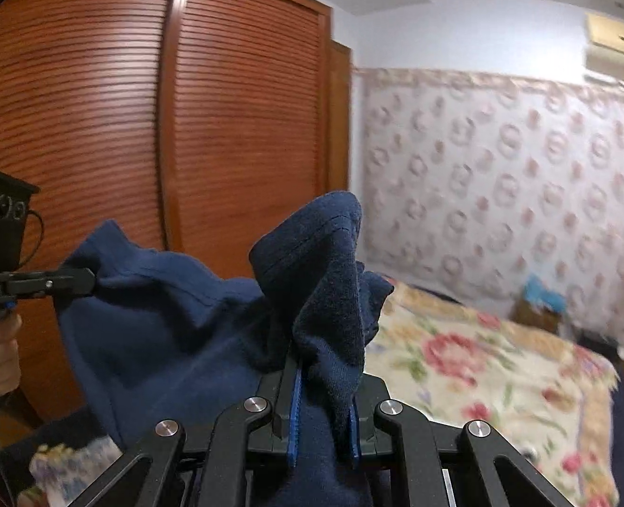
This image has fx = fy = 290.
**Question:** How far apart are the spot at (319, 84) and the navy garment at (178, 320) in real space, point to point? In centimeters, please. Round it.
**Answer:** About 125 cm.

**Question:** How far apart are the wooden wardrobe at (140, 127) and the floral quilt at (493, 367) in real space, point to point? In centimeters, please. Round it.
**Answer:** About 140 cm.

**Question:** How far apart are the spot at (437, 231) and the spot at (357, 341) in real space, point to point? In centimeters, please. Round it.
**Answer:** About 200 cm.

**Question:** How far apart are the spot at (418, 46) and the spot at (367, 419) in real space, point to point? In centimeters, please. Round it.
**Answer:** About 230 cm.

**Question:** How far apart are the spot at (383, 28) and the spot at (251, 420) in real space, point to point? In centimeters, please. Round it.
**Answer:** About 253 cm.

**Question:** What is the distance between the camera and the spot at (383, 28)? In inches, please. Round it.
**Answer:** About 68 in.

